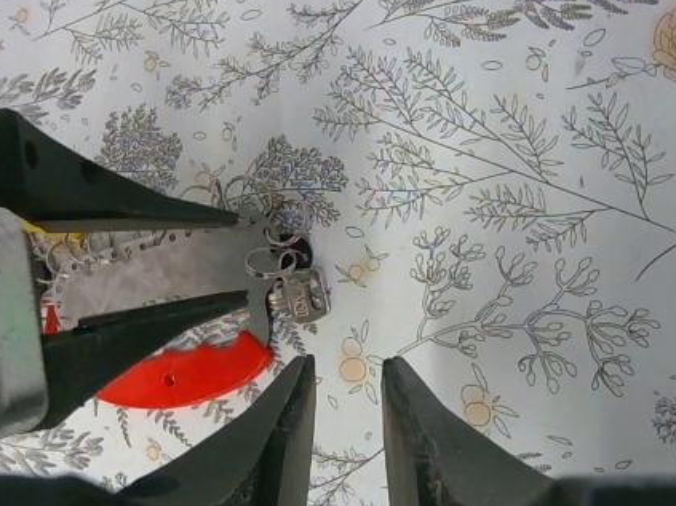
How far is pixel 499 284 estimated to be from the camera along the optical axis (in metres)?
0.252

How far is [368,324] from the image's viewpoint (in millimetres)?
276

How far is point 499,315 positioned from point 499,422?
44 millimetres

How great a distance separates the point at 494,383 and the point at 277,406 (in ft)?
0.532

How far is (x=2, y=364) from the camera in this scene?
0.108 meters

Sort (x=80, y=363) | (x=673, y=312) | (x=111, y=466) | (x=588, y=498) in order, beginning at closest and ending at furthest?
(x=588, y=498) → (x=80, y=363) → (x=673, y=312) → (x=111, y=466)

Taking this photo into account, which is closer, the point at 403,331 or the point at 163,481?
the point at 163,481

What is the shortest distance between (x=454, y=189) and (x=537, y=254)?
0.144 feet

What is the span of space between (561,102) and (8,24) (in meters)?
0.328

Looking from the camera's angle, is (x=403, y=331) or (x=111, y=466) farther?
(x=111, y=466)

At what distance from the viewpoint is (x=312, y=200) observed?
29.1 cm

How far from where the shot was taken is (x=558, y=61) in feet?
0.811

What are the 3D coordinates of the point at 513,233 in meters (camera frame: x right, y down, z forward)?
(0.071, -0.008, 0.251)

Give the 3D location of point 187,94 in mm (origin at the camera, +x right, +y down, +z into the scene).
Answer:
(-76, -80, 325)

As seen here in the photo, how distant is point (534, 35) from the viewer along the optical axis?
0.252 metres

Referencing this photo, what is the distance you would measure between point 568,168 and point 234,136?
15.8 centimetres

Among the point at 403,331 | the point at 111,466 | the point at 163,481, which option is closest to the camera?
the point at 163,481

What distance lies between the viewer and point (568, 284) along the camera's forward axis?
24.1cm

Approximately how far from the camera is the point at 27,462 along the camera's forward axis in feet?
1.195

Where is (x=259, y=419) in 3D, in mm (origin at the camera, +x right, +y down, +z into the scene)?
(-13, 27, 102)

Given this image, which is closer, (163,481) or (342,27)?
(163,481)

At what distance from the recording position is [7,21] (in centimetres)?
38.8

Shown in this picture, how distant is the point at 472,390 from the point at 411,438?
0.169 metres
